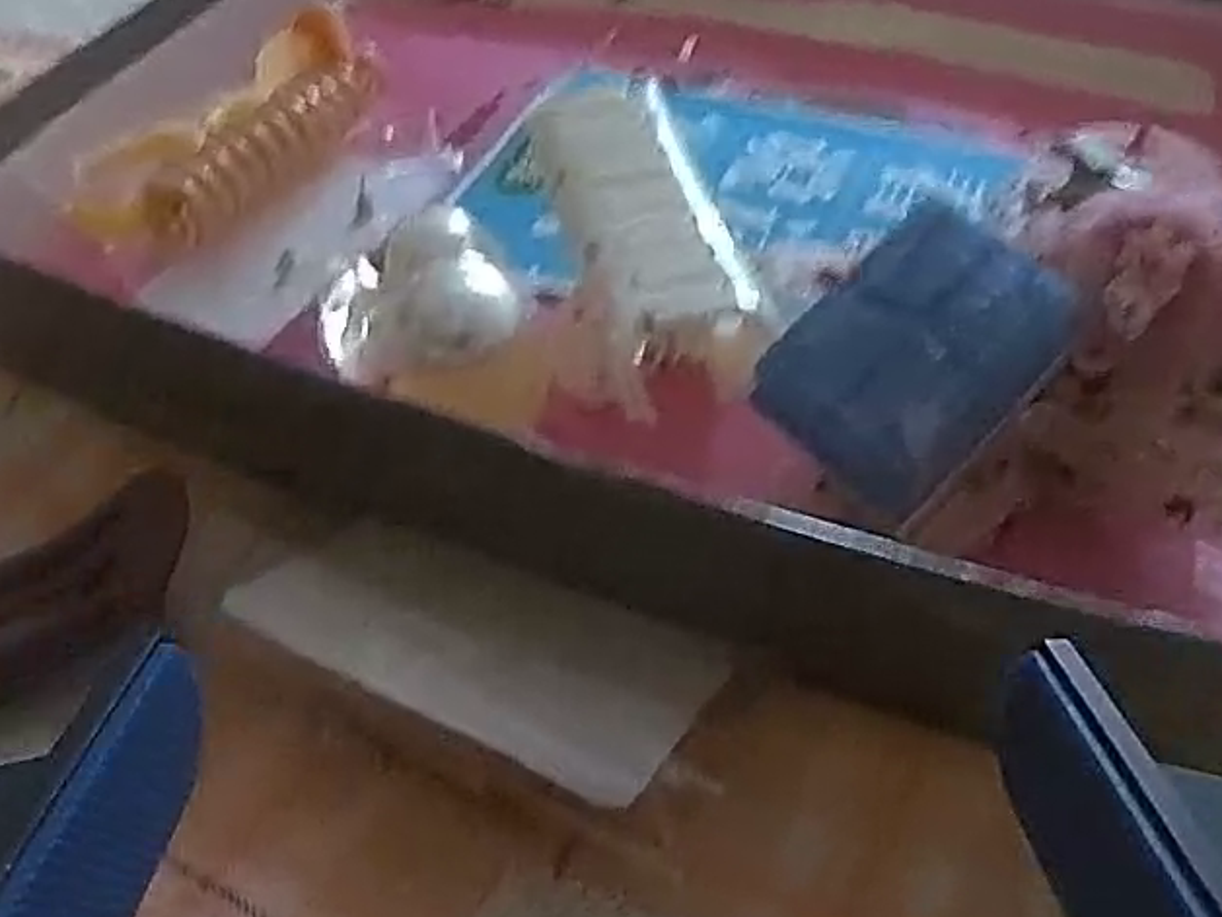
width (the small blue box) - 0.043 metres
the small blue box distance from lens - 0.165 metres
